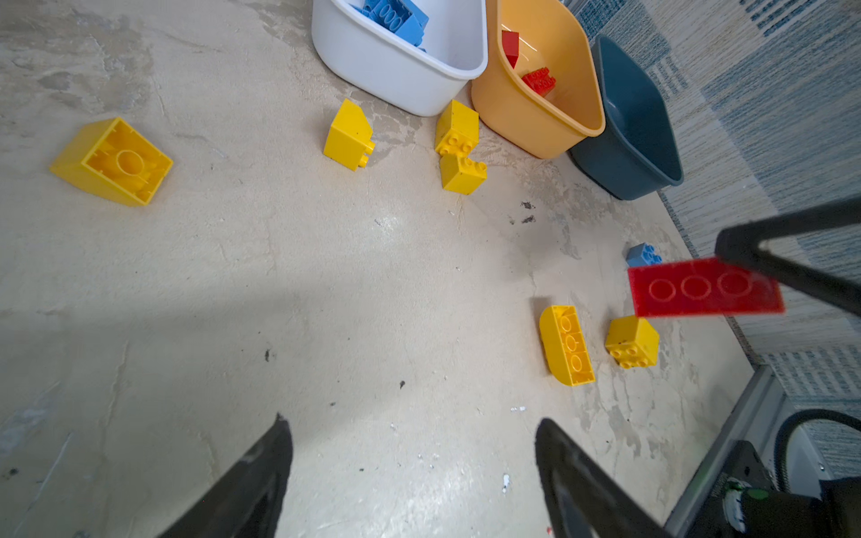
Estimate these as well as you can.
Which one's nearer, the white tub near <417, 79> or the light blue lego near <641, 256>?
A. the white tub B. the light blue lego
A
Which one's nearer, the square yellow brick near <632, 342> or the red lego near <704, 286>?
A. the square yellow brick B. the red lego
B
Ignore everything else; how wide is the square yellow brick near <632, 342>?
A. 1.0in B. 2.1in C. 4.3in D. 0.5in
B
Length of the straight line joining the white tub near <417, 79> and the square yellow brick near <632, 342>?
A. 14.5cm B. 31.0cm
B
